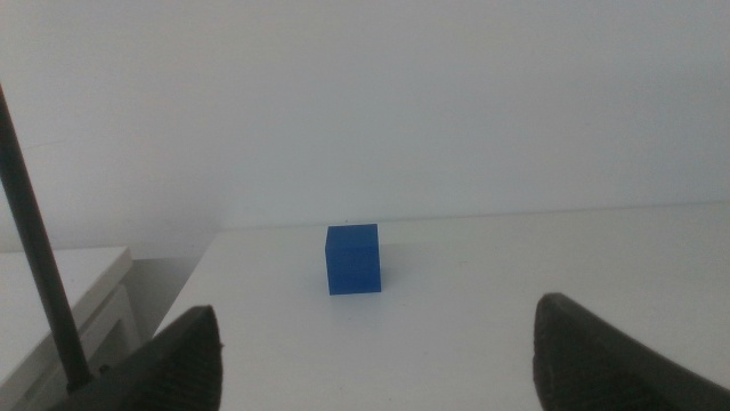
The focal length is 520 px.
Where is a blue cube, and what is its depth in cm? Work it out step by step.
Pixel: (353, 257)
Endpoints: (350, 225), (354, 292)
Size in the image = sqrt((354 - 350)^2 + (292 - 225)^2) = 67 px
Actual size: about 6.8 cm
Distance = focal length * actual size / size in the image = 520 * 6.8 / 67 = 52.8 cm
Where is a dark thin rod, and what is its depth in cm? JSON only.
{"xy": [41, 251], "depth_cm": 40.4}
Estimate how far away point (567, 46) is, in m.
0.579
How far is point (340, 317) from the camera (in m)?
0.472
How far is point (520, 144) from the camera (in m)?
0.622
